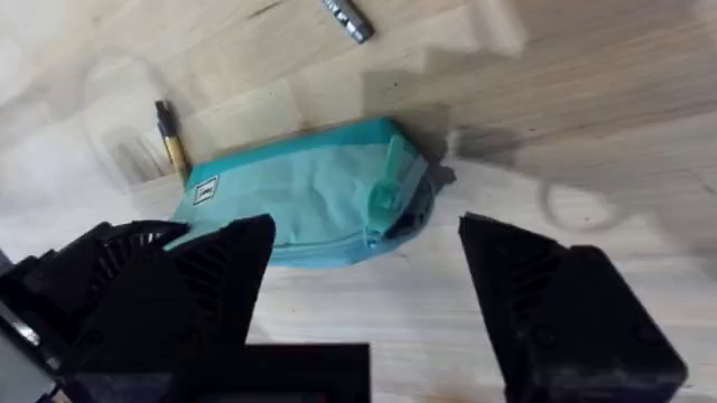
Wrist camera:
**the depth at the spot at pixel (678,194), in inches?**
8.9

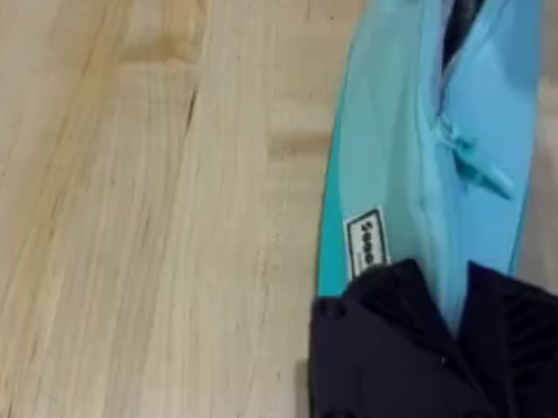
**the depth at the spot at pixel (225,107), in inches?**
12.4

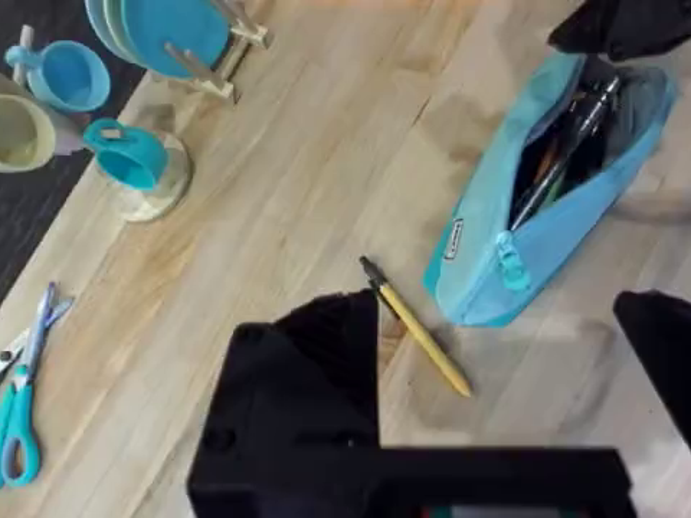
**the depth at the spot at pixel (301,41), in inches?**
21.4

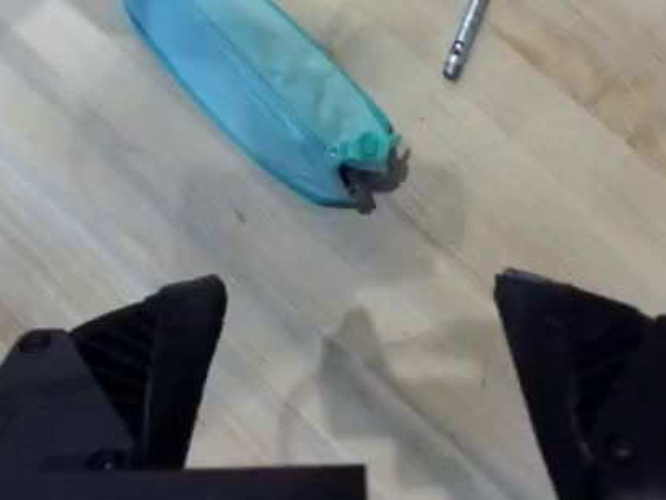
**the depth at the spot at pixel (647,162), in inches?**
15.1

